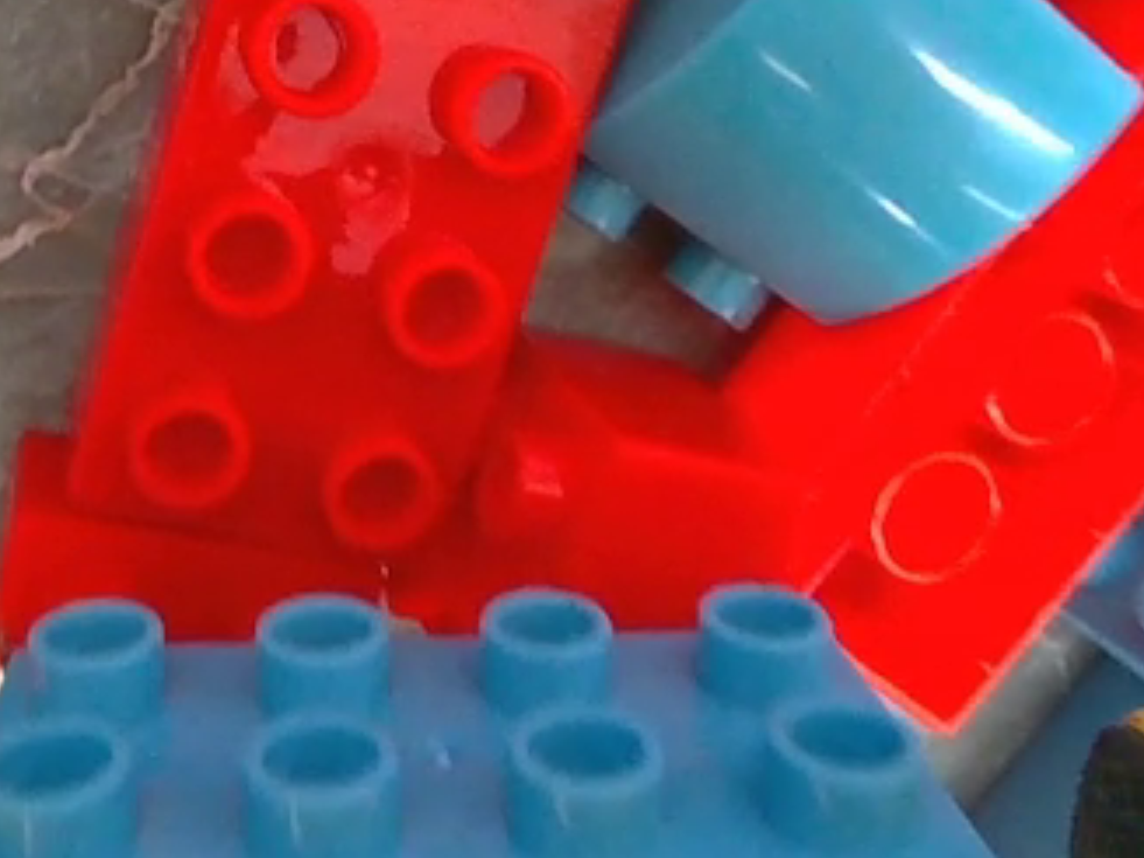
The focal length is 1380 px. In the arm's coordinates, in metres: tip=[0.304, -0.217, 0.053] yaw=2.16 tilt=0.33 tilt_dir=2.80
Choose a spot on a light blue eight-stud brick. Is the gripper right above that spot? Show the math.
Light blue eight-stud brick: at (453, 817)
Spot straight below the gripper: (416, 768)
Offset right in the image ~ 0.000 m
Offset up in the image ~ 0.004 m
Image right, in the arm's axes = (cos(yaw), sin(yaw)) = (cos(2.16), sin(2.16)) = (-0.556, 0.831)
Image up, in the arm's axes = (-sin(yaw), cos(yaw)) = (-0.831, -0.556)
Move = offset right * image right + offset up * image up = 0.000 * (-0.556, 0.831) + 0.004 * (-0.831, -0.556) = (-0.003, -0.002) m
Goal = tip + move = (0.304, -0.217) + (-0.003, -0.002) = (0.301, -0.219) m
Distance to move = sqrt((-0.003)**2 + (-0.002)**2) = 0.004 m
Lined up (within 0.02 m)? 0.004 < 0.02, so yes
